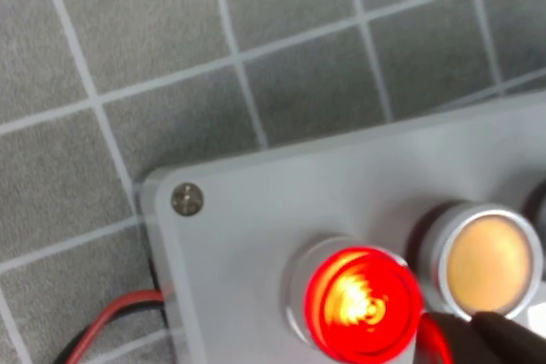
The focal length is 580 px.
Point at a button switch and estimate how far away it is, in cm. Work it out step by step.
Location: (362, 305)
Opposite edges: (338, 359), (370, 247)
Apparent size = √((370 − 338)² + (359 − 247)²) = 116 px
Real size ≈ 2.3 cm
Distance from the camera = focal length × real size / apparent size = 580 × 2.3 / 116 = 11.5 cm
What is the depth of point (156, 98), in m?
0.182
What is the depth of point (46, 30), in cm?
17.3
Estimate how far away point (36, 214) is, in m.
0.176
